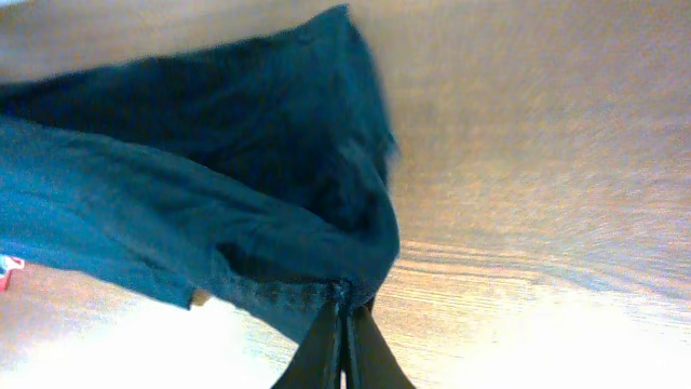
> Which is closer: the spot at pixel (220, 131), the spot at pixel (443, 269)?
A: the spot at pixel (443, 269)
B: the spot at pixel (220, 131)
A
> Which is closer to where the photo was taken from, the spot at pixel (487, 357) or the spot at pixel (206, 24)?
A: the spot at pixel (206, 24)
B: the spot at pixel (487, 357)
B
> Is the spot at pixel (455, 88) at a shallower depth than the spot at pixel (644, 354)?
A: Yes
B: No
B
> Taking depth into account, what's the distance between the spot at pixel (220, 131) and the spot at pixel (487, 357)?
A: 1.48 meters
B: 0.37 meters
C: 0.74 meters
B
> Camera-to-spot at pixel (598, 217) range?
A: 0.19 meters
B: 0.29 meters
B
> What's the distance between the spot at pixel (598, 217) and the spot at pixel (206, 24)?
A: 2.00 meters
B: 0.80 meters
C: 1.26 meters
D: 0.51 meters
D
